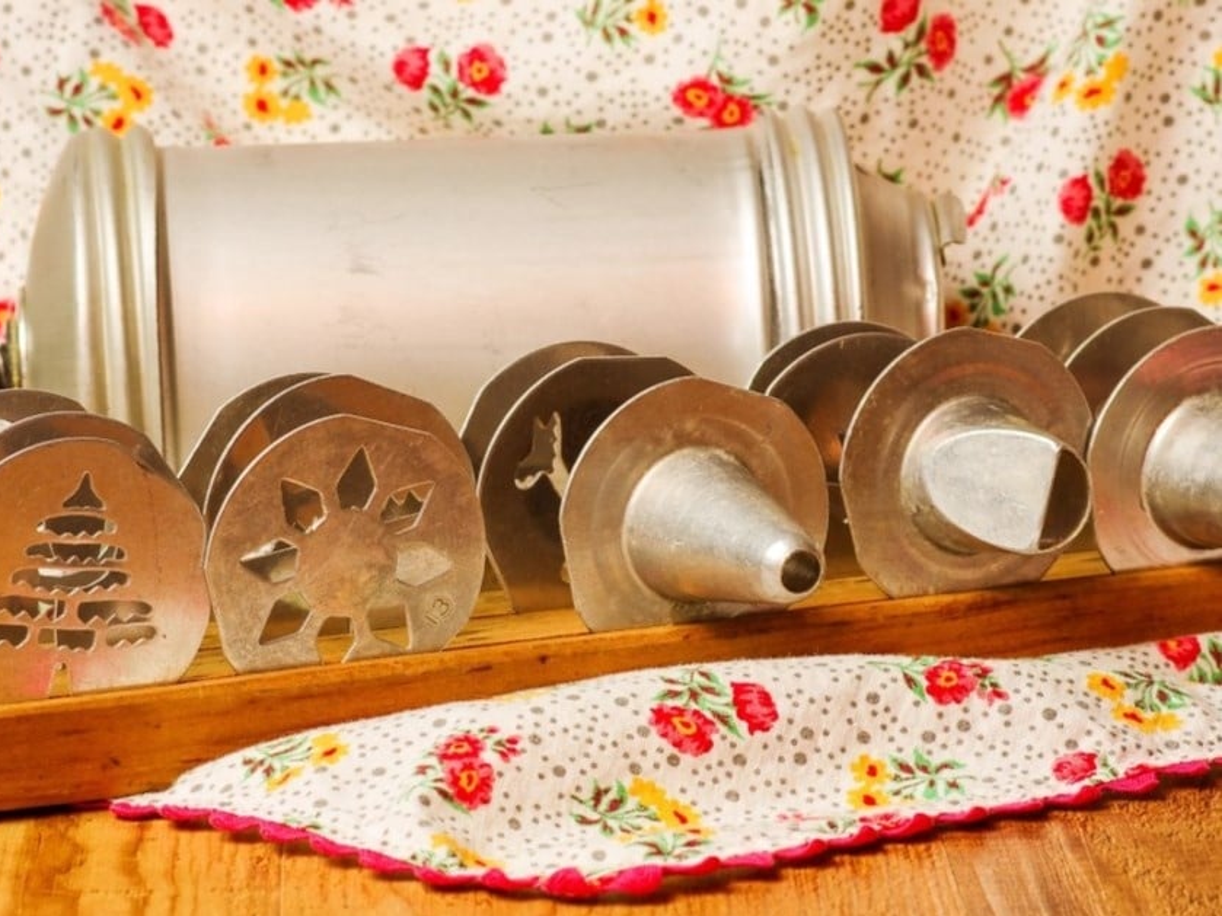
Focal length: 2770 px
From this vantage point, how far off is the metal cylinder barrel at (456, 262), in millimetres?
That's 452 millimetres.

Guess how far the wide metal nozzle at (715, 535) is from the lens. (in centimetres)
I'd say 38.4 centimetres.

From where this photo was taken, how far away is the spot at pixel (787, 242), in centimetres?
46.1 centimetres, roughly.

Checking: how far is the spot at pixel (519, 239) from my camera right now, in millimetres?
455 millimetres from the camera.

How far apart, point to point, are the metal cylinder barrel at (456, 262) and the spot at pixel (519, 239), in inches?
0.4 inches or so.

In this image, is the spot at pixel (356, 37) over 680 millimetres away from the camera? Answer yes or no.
No

